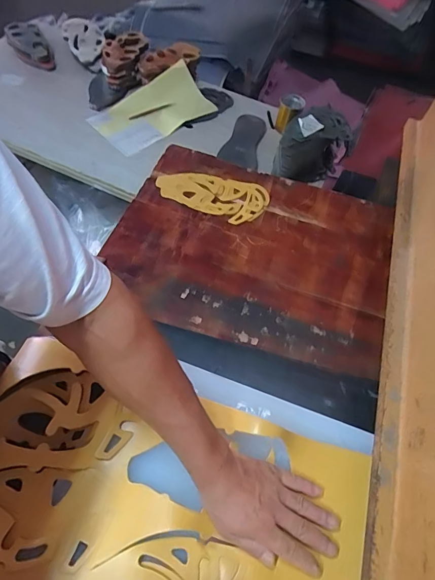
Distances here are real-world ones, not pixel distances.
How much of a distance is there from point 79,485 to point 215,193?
58.8 centimetres

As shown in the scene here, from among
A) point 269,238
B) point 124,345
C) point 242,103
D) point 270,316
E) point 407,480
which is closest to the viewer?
point 124,345

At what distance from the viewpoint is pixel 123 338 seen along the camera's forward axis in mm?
376

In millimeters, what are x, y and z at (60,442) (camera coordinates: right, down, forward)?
(-214, 208, 522)

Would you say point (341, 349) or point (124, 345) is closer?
point (124, 345)

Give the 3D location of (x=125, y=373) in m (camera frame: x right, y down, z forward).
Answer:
(-0.092, 0.085, 0.385)

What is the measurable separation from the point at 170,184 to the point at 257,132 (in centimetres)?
47.4

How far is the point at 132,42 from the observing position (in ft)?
4.001

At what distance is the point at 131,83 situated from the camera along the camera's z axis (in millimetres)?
1187

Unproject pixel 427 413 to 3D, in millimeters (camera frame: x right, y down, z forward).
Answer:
(247, 146, 449)

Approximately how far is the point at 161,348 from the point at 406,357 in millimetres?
356

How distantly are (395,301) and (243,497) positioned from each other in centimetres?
37.3

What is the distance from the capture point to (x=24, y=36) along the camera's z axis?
4.178 feet

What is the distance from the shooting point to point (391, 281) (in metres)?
0.624

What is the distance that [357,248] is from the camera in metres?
0.768

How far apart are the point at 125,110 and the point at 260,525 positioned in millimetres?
1149

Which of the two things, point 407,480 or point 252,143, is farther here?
point 252,143

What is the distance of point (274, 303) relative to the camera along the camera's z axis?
0.691 m

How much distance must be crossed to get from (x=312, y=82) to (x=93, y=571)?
2.300 metres

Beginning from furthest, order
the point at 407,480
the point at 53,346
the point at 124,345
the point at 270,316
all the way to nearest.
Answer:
the point at 53,346 > the point at 270,316 > the point at 407,480 > the point at 124,345

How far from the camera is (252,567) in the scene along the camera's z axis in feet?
1.457

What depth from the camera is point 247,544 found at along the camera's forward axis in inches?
17.44
